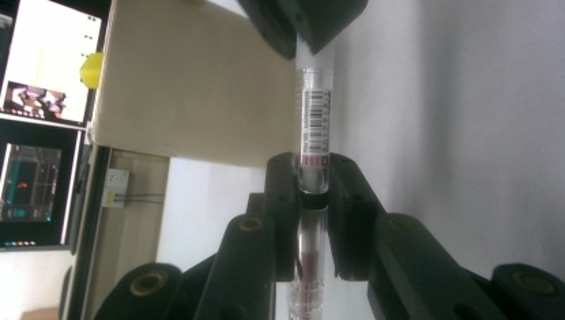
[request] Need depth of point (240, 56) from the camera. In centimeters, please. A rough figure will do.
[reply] 15
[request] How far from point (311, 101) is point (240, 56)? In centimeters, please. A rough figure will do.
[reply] 8
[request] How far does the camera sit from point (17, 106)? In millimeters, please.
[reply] 1476
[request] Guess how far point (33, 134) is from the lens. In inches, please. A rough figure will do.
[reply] 59
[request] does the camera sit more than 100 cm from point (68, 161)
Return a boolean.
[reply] True
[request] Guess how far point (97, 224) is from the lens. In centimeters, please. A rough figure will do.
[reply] 123
